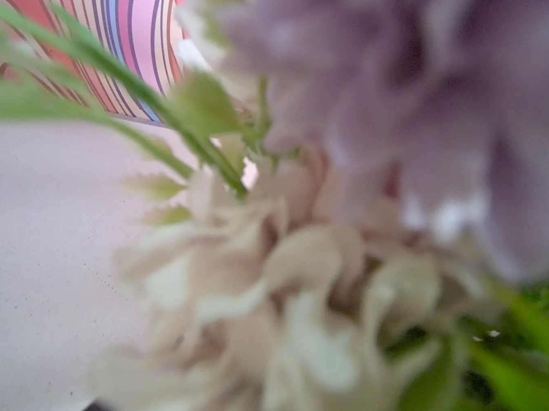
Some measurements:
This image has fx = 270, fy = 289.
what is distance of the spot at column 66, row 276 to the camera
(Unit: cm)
30.7 cm
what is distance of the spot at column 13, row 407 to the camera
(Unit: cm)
23.7 cm
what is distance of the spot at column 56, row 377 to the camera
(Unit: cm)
25.6 cm
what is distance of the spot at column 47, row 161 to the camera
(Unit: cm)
37.8 cm
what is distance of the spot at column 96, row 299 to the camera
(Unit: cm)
30.4 cm
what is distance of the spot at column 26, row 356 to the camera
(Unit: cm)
25.8 cm
